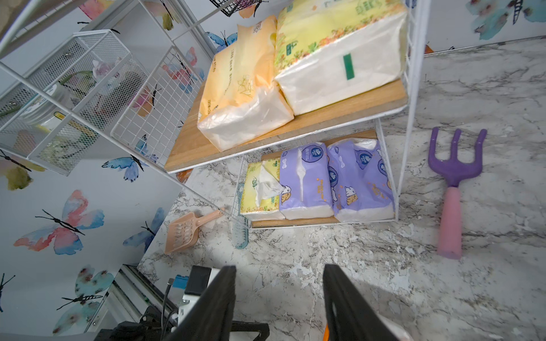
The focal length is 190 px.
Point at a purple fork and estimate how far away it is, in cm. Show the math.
Position in the image: (455, 171)
Endpoints: (443, 256), (459, 129)
Size in pixels = √((459 − 443)² + (256 − 129)²) = 128 px
Real size ≈ 21.4 cm
Distance from the camera = focal length × real size / size in pixels = 190 × 21.4 / 128 = 31.8 cm
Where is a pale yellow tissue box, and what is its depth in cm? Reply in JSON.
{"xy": [268, 212], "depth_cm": 38.2}
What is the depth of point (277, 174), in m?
0.414
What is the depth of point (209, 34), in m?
0.701
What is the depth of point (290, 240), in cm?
39.8
